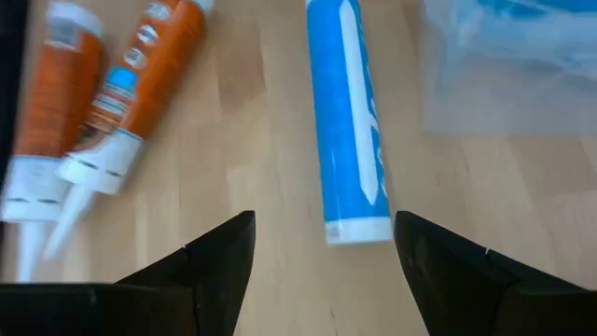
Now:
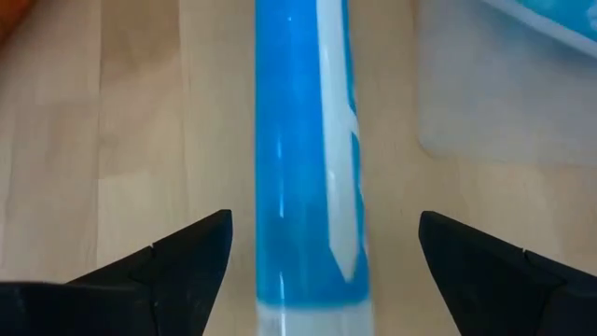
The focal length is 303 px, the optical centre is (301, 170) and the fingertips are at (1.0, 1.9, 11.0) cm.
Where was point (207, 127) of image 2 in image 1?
[287, 135]
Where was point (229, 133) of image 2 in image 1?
[301, 138]
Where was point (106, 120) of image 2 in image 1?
[227, 135]
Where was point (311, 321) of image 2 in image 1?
[354, 224]
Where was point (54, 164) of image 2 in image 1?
[201, 163]
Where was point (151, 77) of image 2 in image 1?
[250, 106]
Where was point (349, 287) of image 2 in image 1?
[373, 208]
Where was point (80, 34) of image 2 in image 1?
[207, 86]
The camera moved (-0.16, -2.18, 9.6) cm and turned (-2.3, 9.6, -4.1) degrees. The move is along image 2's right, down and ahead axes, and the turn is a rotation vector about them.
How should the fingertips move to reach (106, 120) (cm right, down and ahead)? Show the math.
In image 1: (227, 135)
Lens distortion: small
Corrected for the turn = (227, 135) rotated by (2.3, -9.6, 4.1) degrees = (173, 113)
Shift in x = 173 - 106 = 67 px
Pixels from centre = 173 - 301 = -128 px
Depth = (focal length * move right - pixels from centre * move ahead) / shift = (303 * (-0.16) - (-128) * 9.6) / 67 = (-48.48 - (-1228.8)) / 67 = 1180.32 / 67 = 17.6 cm
Right of the camera = (x - centre x) * depth / focal length = (106 - 301) * 17.6 / 303 = -11.3 cm
Down from the camera = (y - centre y) * depth / focal length = (120 - 170) * 17.6 / 303 = -2.9 cm
Offset = (right, down, depth) - fingertips = (-11.3, -2.9, 17.6) - (1.0, 1.9, 11.0) = (-12.3, -4.8, 6.6) cm
Would closing now pinch that exact spot? no
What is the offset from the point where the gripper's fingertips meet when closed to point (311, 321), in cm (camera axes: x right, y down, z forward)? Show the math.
In image 1: (354, 224)
Lens distortion: small
Corrected for the turn = (354, 224) rotated by (2.3, -9.6, 4.1) degrees = (299, 213)
Shift in y = 213 - 321 = -108 px
Pixels from centre = 213 - 170 = 43 px
Depth = (focal length * move down - pixels from centre * move ahead) / shift = (303 * (-2.18) - 43 * 9.6) / (-108) = (-660.54 - 412.8) / (-108) = -1073.34 / (-108) = 9.9 cm
Right of the camera = (x - centre x) * depth / focal length = (311 - 301) * 9.9 / 303 = 0.3 cm
Down from the camera = (y - centre y) * depth / focal length = (321 - 170) * 9.9 / 303 = 4.9 cm
Offset = (right, down, depth) - fingertips = (0.3, 4.9, 9.9) - (1.0, 1.9, 11.0) = (-0.7, 3.0, -1.1) cm
Would closing now pinch that exact spot? no
